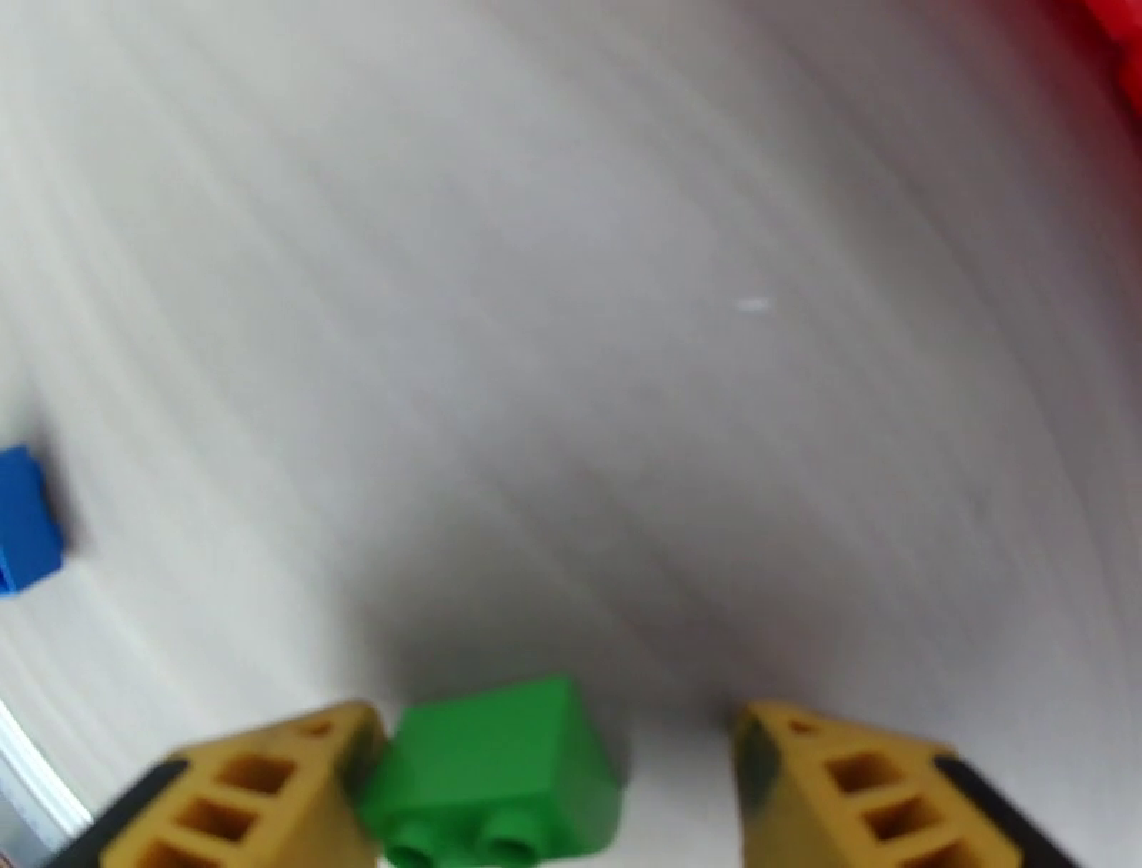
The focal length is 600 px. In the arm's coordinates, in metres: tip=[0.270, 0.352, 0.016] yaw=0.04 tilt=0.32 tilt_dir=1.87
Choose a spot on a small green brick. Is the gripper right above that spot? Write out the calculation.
Small green brick: at (501, 778)
Spot straight below the gripper: (580, 734)
Gap right in the picture ≈ -0.010 m
Gap up in the picture ≈ 0.004 m
Picture right, in the arm's axes = (cos(yaw), sin(yaw)) = (cos(0.04), sin(0.04)) = (0.999, 0.040)
Picture up, in the arm's axes = (-sin(yaw), cos(yaw)) = (-0.040, 0.999)
Move = gap right × picture right + gap up × picture up = -0.010 × (0.999, 0.040) + 0.004 × (-0.040, 0.999) = (-0.010, 0.004) m
Target = tip + move = (0.270, 0.352) + (-0.010, 0.004) = (0.260, 0.356) m
Length of the move = √((-0.010)² + 0.004²) = 0.011 m
Lined up (within 0.02 m)? 0.011 < 0.02, so yes
